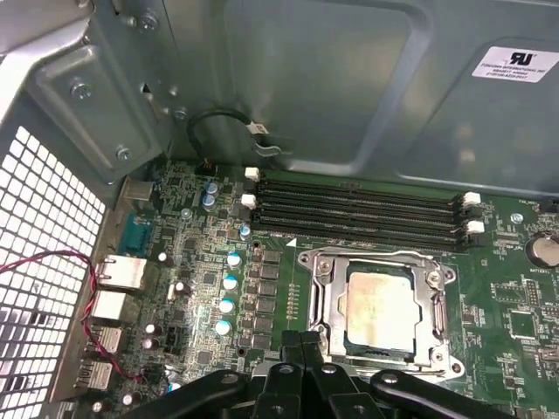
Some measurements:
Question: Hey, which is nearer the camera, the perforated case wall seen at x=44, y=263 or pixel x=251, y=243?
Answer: The perforated case wall seen at x=44, y=263.

